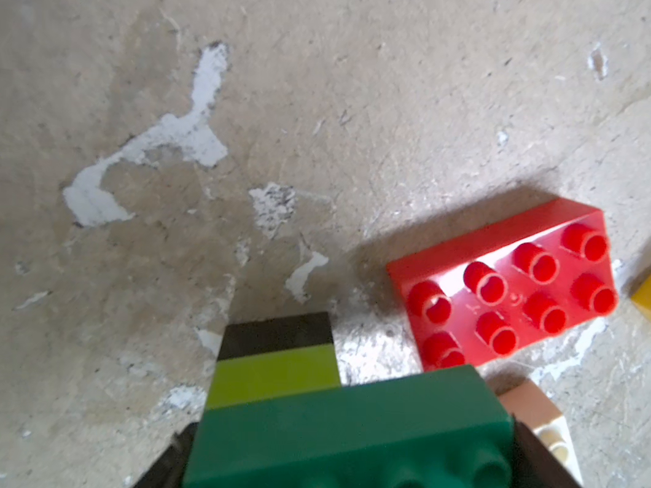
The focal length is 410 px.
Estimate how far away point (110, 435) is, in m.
0.129
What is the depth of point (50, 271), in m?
0.117
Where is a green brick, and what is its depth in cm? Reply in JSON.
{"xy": [343, 487], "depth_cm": 7.6}
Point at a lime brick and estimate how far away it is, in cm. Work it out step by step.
Pixel: (257, 377)
Opposite edges: (210, 385), (336, 364)
Size in pixels = √((336 − 210)² + (385 − 364)²) = 128 px
Actual size ≈ 3.1 cm
Depth = focal length × actual size ÷ size in pixels = 410 × 3.1 ÷ 128 = 9.9 cm
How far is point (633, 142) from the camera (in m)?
0.140
